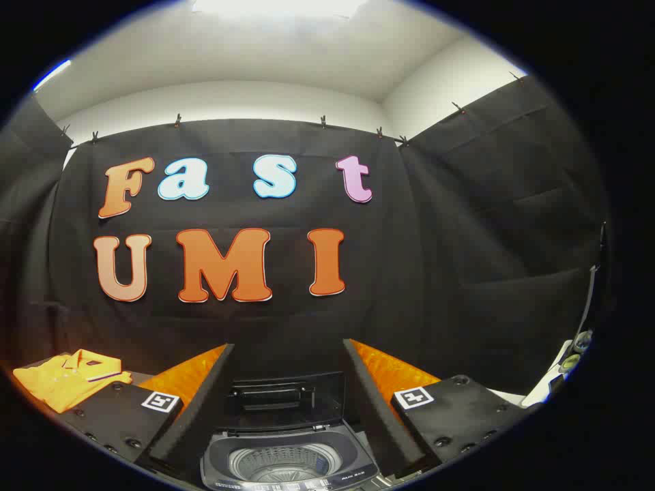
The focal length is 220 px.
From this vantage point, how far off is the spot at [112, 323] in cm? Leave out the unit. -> 52.2
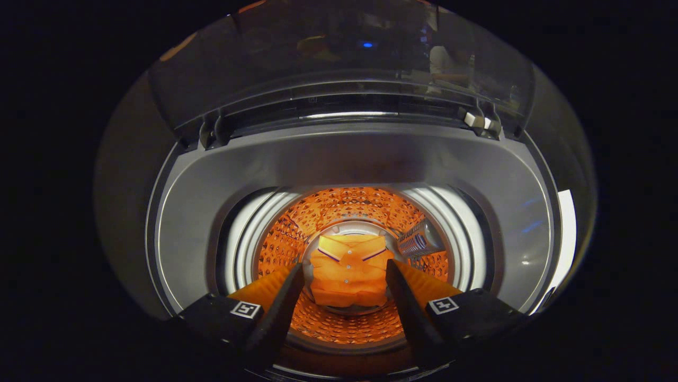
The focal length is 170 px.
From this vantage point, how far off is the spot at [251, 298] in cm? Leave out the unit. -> 7.8
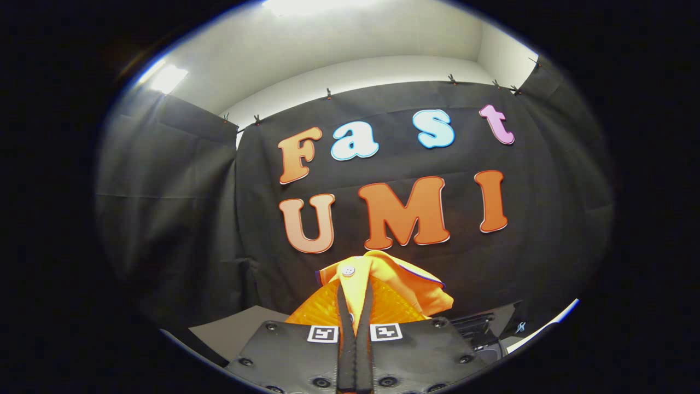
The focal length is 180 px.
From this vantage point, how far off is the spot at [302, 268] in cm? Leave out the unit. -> 81.5
